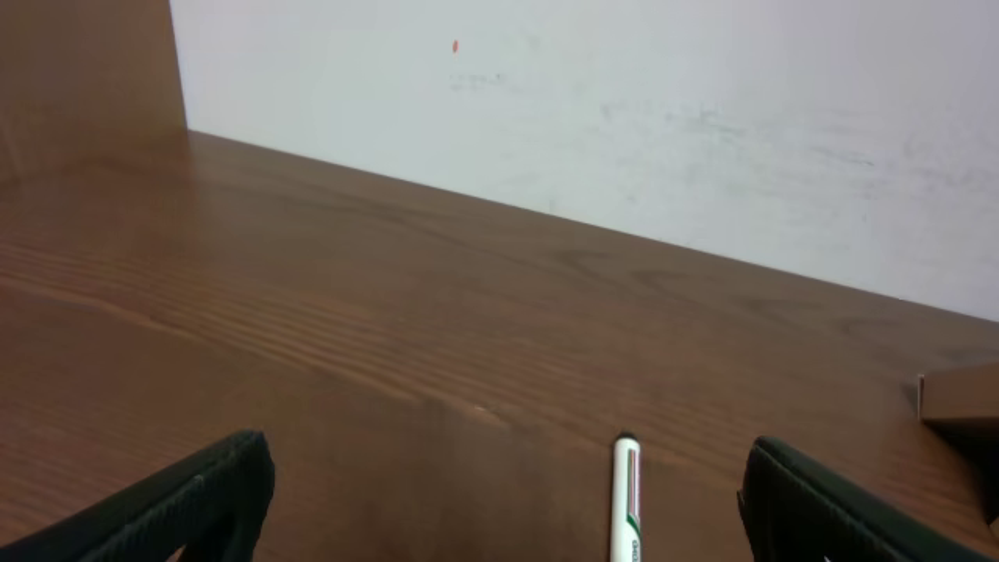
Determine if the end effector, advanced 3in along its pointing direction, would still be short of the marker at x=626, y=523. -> Yep
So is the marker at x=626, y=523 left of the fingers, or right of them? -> right
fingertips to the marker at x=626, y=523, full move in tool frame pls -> 2.5in to the right, 6.1in down, 4.3in forward
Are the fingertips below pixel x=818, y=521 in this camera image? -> Nope
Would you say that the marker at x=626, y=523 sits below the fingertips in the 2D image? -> Yep
